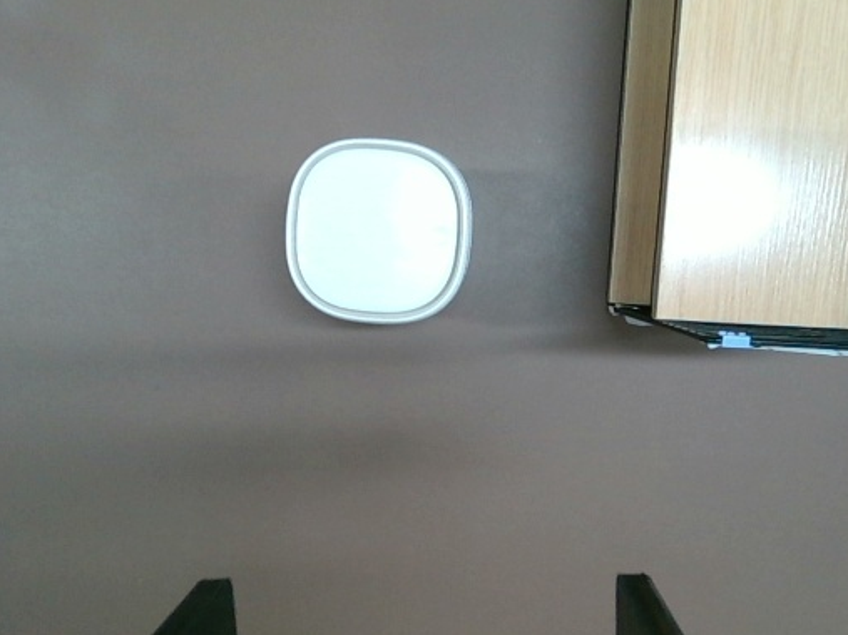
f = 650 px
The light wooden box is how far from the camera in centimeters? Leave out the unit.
43.0
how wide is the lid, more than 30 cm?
No
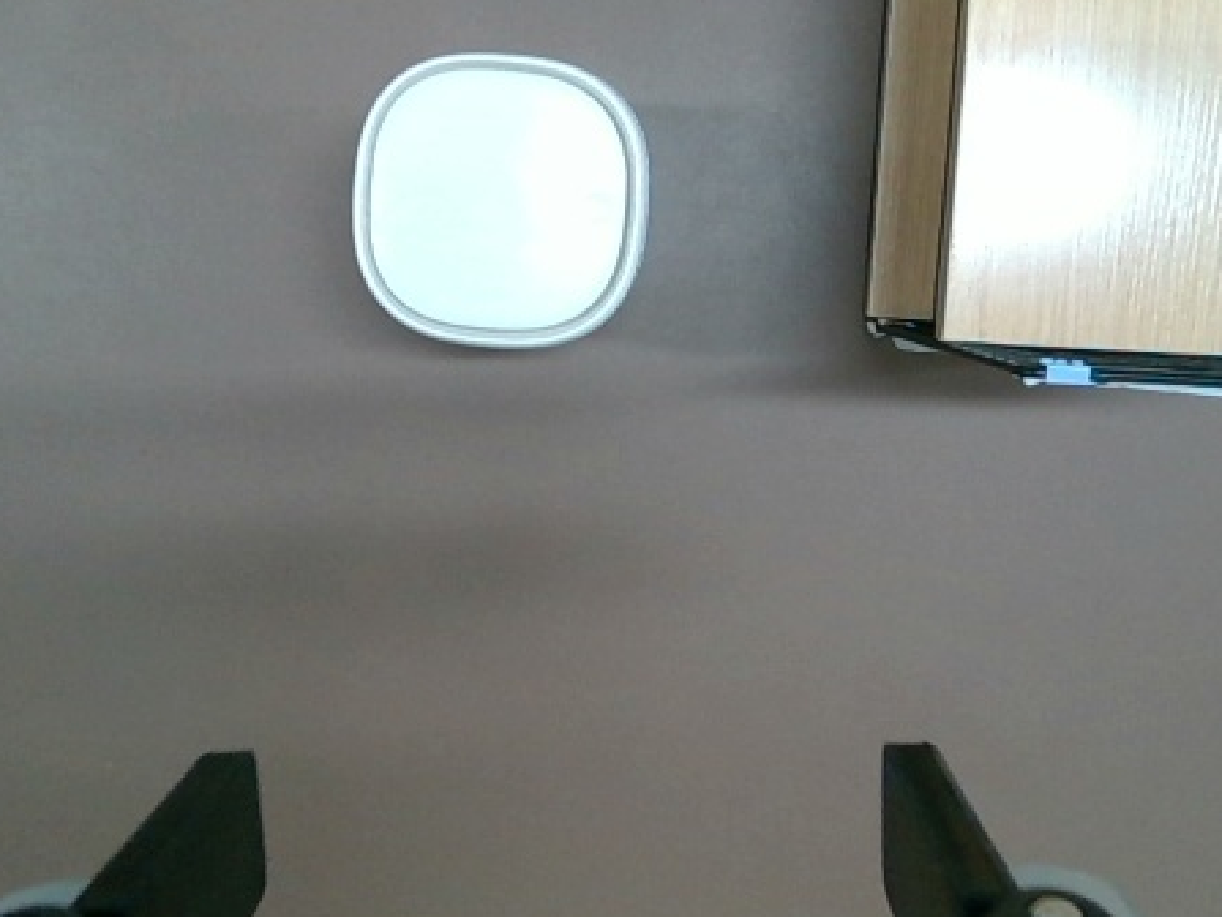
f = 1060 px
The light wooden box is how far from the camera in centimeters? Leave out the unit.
44.4
